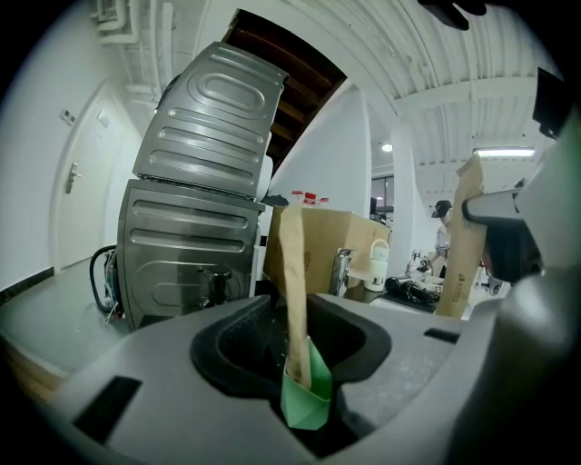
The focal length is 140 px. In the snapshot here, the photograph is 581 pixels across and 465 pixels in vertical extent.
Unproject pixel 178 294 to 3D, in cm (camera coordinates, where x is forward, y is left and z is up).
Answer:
(38.4, 40.0, -22.9)

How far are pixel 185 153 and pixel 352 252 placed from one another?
0.712 meters

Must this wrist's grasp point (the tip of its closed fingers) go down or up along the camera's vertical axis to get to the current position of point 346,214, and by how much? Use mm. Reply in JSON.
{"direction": "up", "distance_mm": 112}

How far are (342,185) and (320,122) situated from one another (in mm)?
1064

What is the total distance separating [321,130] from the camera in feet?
4.731

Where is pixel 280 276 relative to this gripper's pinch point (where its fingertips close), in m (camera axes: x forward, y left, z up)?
(0.632, 0.065, -0.202)

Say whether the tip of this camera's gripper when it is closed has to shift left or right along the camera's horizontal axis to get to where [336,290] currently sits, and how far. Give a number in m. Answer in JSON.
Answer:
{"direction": "right", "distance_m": 0.134}

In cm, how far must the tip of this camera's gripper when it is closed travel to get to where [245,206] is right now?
46.7

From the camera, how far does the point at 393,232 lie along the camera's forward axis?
143.3 cm

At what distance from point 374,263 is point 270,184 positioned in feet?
7.572

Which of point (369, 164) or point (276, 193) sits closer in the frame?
point (369, 164)

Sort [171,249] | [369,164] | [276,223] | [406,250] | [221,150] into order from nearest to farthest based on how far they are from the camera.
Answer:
[171,249], [221,150], [276,223], [369,164], [406,250]

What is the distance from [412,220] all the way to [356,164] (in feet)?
3.175

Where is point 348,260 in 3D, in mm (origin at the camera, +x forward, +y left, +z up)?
(399, -178, -91)

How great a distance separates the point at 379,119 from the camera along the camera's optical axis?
1403mm

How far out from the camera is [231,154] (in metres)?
0.461

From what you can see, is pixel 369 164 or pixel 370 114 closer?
pixel 369 164

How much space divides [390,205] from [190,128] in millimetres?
6148

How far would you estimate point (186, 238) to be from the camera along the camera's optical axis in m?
0.402

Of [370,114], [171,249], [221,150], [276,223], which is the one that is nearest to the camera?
[171,249]

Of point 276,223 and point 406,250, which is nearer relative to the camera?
point 276,223

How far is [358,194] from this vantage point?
3.330 ft

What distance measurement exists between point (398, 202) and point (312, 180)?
1.104 meters

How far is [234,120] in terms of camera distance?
44.2 centimetres

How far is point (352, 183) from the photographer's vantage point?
3.483 feet

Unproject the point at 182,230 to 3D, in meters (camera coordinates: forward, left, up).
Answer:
(0.393, 0.361, 0.002)

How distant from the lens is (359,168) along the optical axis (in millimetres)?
1019
